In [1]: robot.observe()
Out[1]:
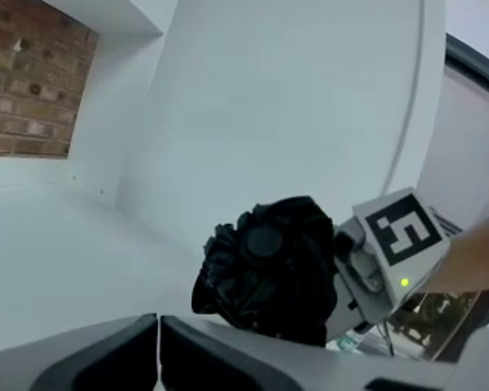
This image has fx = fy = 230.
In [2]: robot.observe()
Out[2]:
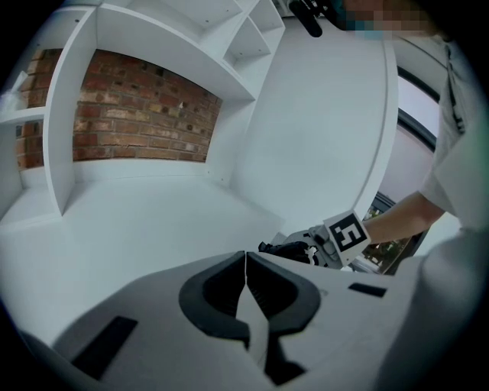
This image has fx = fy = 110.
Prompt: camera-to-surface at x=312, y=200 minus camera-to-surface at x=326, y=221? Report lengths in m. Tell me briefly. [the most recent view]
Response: Around 0.395m deeper.

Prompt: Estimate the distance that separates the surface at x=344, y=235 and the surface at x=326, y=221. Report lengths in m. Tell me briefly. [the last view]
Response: Straight line: 0.041m.

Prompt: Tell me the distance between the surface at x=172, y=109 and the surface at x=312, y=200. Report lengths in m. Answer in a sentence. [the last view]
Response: I get 0.922m.

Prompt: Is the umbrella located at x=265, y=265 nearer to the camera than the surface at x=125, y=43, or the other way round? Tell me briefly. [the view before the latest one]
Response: The umbrella located at x=265, y=265, I think.

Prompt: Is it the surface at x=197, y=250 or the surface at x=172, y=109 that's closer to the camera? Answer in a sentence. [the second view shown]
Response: Pretty sure it's the surface at x=197, y=250.

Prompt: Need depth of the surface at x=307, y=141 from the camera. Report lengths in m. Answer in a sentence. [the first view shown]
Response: The camera is 0.820m from the surface at x=307, y=141.

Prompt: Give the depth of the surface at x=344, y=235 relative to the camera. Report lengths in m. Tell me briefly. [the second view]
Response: About 0.155m.

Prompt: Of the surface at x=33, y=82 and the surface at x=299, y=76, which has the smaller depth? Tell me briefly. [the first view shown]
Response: The surface at x=33, y=82, I think.

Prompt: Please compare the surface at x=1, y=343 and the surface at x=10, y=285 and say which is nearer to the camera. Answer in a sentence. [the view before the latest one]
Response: That would be the surface at x=1, y=343.

